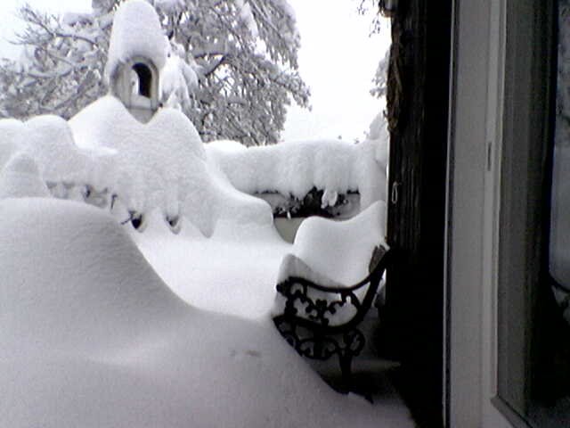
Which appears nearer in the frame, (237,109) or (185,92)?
(185,92)

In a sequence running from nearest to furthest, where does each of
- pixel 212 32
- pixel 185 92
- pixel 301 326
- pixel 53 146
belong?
pixel 301 326, pixel 53 146, pixel 185 92, pixel 212 32

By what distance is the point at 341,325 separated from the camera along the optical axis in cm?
200

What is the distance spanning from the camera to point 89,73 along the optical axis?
12648 millimetres

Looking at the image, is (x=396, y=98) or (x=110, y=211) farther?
(x=110, y=211)

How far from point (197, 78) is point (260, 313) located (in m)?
11.7

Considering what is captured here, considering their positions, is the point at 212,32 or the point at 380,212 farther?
the point at 212,32

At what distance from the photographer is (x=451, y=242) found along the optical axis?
146 centimetres

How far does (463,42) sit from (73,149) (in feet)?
13.8

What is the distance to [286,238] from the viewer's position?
5941 mm

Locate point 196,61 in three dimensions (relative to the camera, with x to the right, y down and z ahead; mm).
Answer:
(-2834, -4856, 13883)

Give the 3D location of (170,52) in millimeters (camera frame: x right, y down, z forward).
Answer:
(-3063, -4326, 11617)

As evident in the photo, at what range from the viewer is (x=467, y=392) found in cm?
143

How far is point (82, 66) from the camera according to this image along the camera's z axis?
12.6 metres

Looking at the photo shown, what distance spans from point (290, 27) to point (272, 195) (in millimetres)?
9544

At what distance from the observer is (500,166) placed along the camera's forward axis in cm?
131

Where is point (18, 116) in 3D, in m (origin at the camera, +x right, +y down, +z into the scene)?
(-8.32, -3.04, 13.55)

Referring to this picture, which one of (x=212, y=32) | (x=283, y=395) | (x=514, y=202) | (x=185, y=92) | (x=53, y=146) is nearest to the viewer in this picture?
(x=514, y=202)

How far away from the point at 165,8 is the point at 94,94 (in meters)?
3.25

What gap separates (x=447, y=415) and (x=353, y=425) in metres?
0.38

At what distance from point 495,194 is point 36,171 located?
128 inches

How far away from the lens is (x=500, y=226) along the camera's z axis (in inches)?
51.9

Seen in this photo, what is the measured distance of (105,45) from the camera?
1241cm
